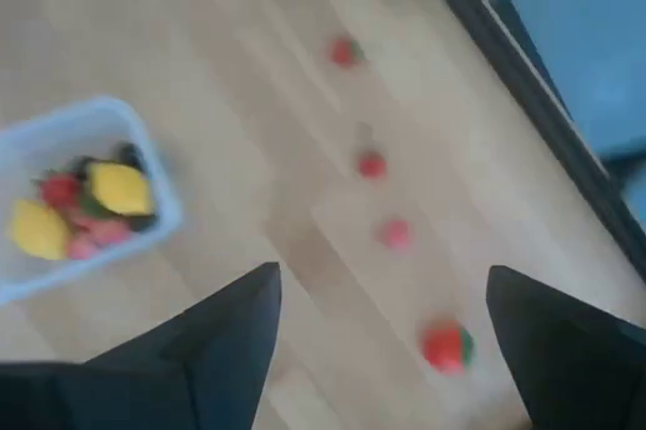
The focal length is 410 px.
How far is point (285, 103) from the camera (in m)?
0.405
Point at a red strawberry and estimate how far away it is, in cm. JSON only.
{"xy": [59, 186], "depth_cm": 38.1}
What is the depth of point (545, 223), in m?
0.419
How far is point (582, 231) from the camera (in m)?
0.421
